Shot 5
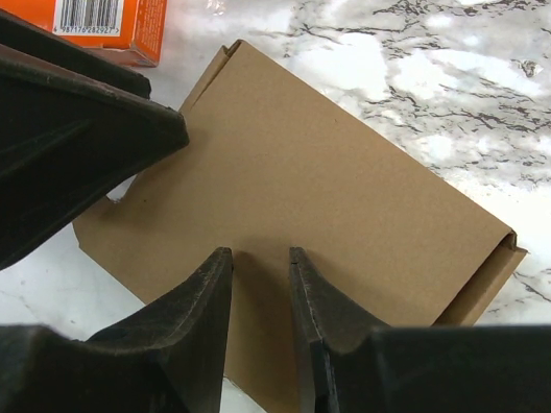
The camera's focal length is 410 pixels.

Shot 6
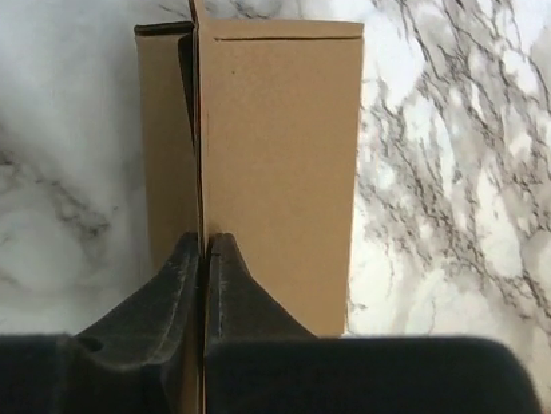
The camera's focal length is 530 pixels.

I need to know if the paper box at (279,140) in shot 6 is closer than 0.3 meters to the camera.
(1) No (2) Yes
2
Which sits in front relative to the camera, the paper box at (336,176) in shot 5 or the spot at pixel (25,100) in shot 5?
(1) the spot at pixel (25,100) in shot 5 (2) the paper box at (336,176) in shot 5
1
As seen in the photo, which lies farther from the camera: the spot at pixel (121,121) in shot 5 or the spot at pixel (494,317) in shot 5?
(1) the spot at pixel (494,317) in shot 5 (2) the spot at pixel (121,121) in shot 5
1
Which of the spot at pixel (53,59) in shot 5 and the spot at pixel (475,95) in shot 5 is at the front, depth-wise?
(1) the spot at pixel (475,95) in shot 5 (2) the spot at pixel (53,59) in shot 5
2
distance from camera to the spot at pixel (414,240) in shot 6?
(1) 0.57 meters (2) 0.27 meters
2
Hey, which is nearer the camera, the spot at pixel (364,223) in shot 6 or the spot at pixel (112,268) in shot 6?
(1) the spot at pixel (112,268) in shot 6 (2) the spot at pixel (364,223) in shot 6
1
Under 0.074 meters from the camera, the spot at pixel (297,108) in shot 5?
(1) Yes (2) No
2
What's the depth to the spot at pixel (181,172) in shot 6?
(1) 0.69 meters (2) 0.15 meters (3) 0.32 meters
2
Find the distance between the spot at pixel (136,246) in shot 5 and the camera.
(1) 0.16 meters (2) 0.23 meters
1
